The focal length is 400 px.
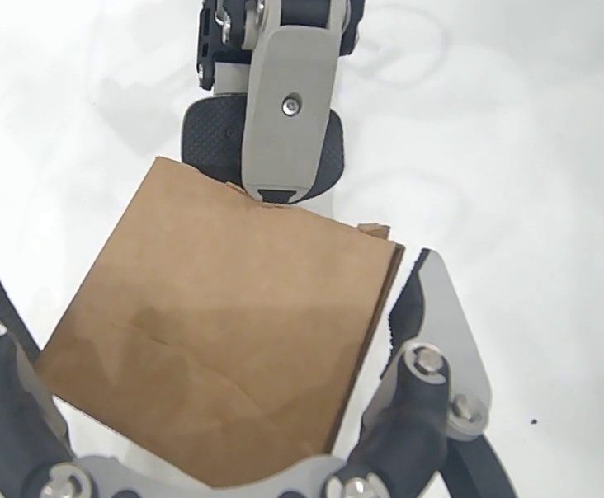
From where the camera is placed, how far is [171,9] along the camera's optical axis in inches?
10.19

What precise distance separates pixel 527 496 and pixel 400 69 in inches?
8.78

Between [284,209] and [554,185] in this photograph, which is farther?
[554,185]

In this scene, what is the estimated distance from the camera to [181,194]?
4.72 inches

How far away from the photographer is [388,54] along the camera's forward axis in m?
0.255

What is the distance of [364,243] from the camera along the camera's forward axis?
12.0 cm

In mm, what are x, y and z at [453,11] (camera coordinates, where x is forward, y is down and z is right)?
(274, -156, 100)

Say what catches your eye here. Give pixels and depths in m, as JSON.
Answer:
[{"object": "carton", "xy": [214, 335], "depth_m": 0.102}]

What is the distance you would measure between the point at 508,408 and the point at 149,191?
0.171 metres

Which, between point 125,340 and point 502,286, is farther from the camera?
point 502,286

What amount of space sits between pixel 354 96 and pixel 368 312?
167 millimetres

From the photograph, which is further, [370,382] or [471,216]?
[471,216]

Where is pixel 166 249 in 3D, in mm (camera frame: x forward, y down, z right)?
(112, 0, -40)

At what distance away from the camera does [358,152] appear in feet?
0.742

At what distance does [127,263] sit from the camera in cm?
10.9

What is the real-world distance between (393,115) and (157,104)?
0.140 meters

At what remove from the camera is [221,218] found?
0.117 m

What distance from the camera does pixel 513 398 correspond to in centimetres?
18.7
